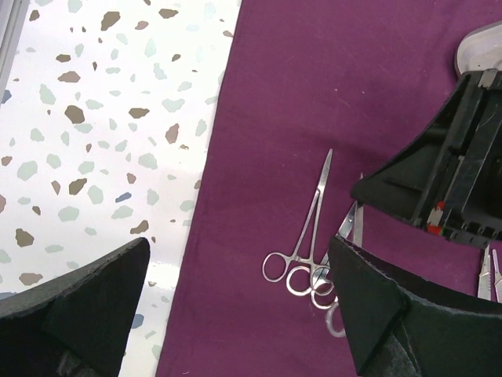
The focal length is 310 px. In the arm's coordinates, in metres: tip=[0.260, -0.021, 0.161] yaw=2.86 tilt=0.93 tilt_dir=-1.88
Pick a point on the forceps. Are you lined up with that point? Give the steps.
Forceps: at (313, 210)
Spot straight below the gripper: (241, 229)
Error right in the picture ≈ 0.072 m
Error up in the picture ≈ 0.019 m
Picture right, in the arm's axes = (cos(yaw), sin(yaw)) = (cos(2.86), sin(2.86)) = (-0.961, 0.278)
Picture up, in the arm's axes = (-sin(yaw), cos(yaw)) = (-0.278, -0.961)
Move = error right · picture right + error up · picture up = 0.072 · (-0.961, 0.278) + 0.019 · (-0.278, -0.961) = (-0.074, 0.002) m
Goal = tip + move = (0.260, -0.021) + (-0.074, 0.002) = (0.186, -0.019) m
Length of the move = √((-0.074)² + 0.002²) = 0.074 m
Lined up (within 0.02 m)? 0.074 ≥ 0.02, so no
